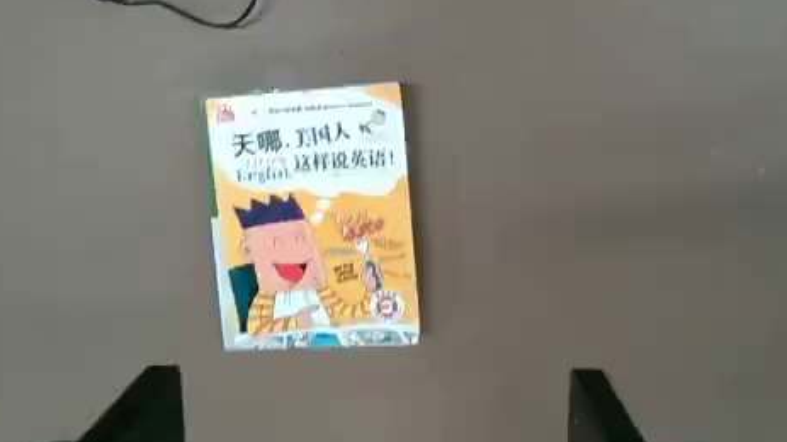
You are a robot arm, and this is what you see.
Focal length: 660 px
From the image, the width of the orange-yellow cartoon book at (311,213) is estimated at 18.1 cm.
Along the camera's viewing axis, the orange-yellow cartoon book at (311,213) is 59.4 cm out.
